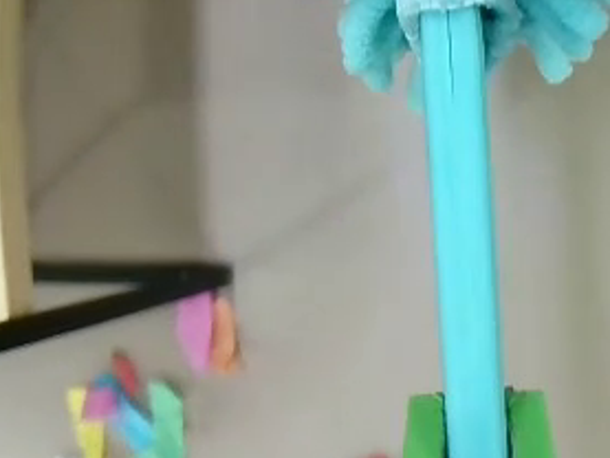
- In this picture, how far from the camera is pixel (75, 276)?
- about 18.0 inches
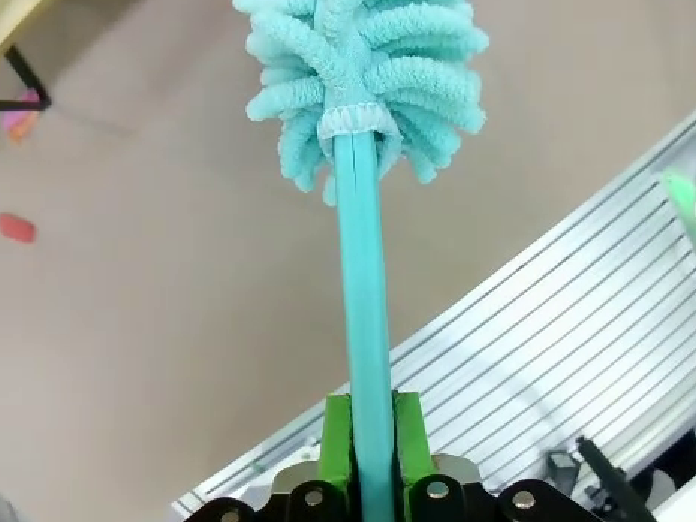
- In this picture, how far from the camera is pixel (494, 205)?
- about 19.7 inches
